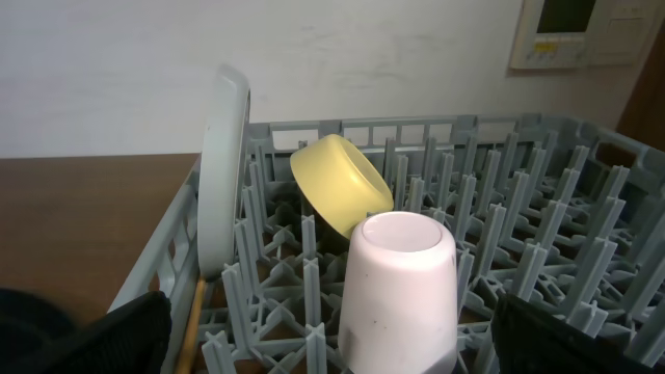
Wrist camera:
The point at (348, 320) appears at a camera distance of 20.3 cm.
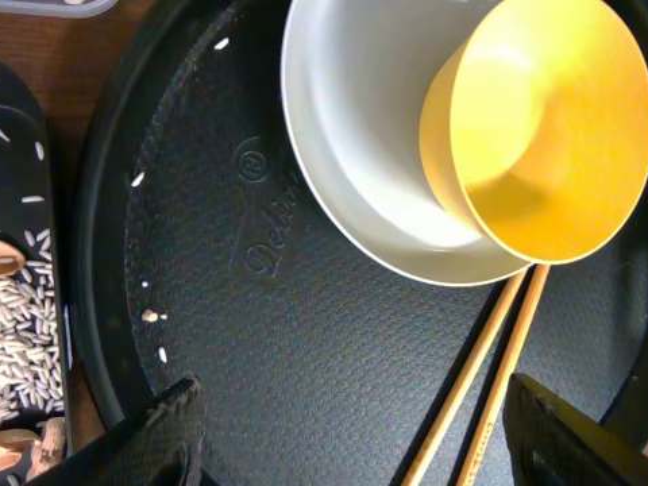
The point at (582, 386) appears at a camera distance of 27.0 cm.
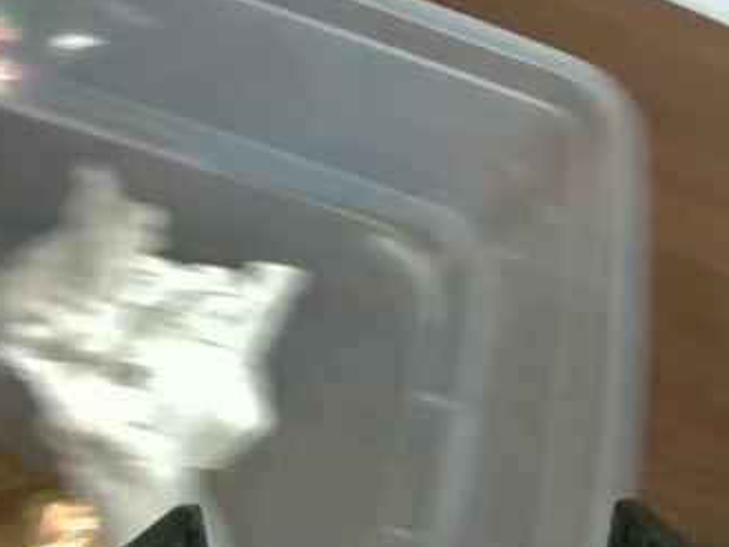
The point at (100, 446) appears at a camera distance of 22.0 cm.
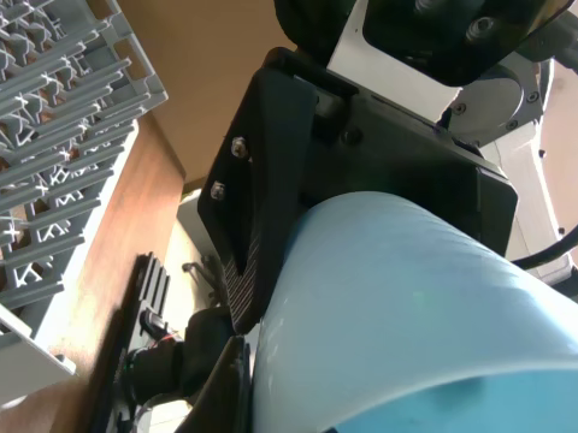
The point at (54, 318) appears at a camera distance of 34.1 cm.
